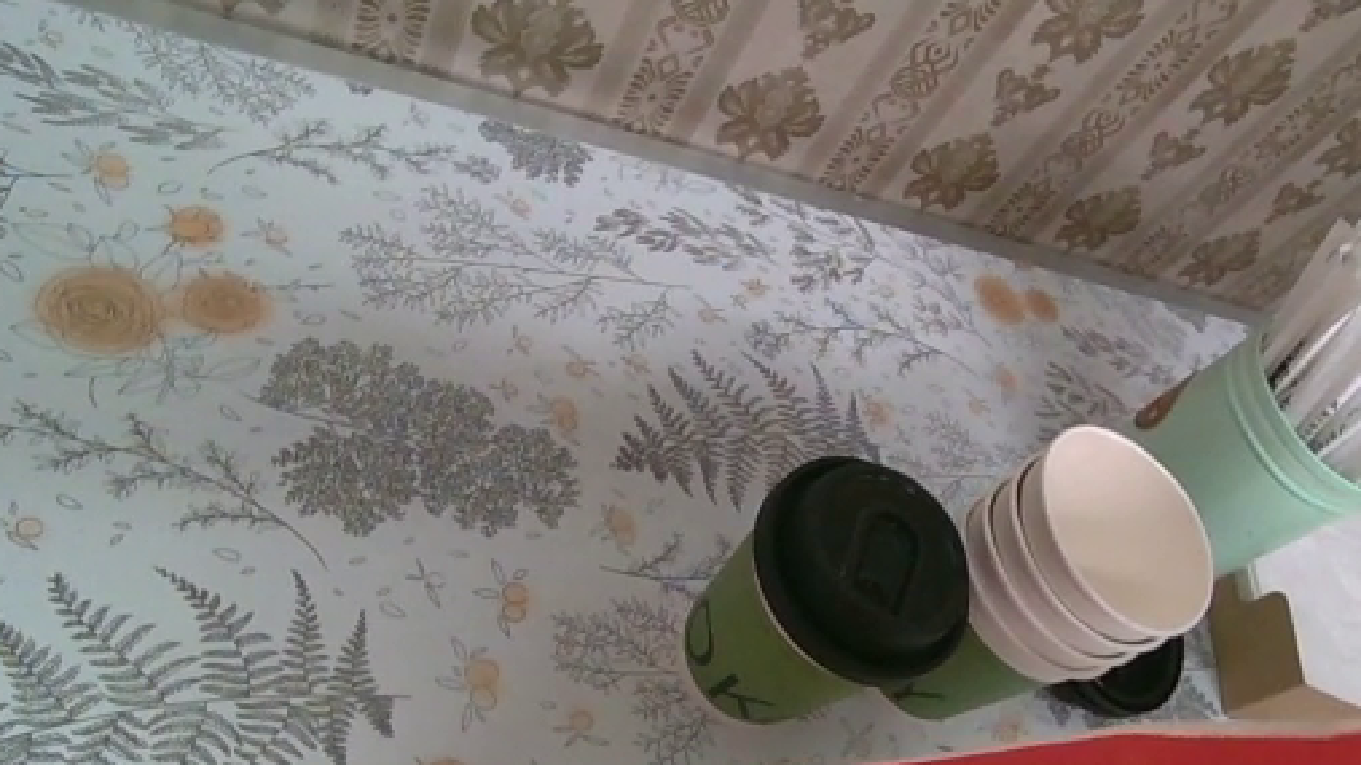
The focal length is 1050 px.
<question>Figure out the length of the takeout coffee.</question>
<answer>0.118 meters</answer>
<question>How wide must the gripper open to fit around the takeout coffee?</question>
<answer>0.079 meters</answer>
